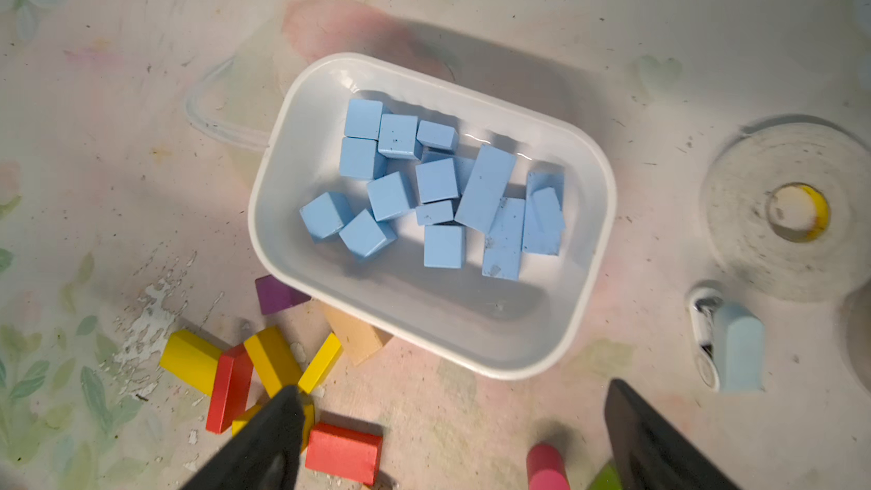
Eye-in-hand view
### If this photo were flipped left-to-right, would the tape roll @ (x=799, y=212) be to the right or left of the blue blocks @ (x=438, y=180)?
Left.

### Putting the blue blocks @ (x=438, y=180) into the spot the pale blue gadget @ (x=734, y=348) currently occupies means moving it which way in the image, right or left?
Right.

### Rotate this image 180 degrees: would the tape roll @ (x=799, y=212) then appear lower than the pale blue gadget @ (x=734, y=348)?
Yes.

